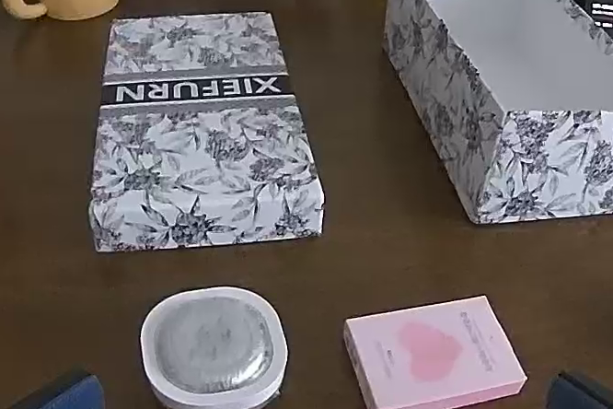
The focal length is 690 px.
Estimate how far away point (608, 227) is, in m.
0.51
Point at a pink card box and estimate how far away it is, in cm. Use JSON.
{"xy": [432, 358], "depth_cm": 38.5}
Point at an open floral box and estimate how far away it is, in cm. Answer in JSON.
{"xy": [528, 89], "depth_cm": 62.2}
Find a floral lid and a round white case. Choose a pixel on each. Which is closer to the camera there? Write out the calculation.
Floral lid: pixel (206, 131), depth ~ 49.9 cm
Round white case: pixel (215, 352), depth ~ 36.0 cm
Compare the depths: 36.0 < 49.9
Closer: round white case
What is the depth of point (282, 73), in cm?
56.8
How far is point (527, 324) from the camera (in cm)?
43.2
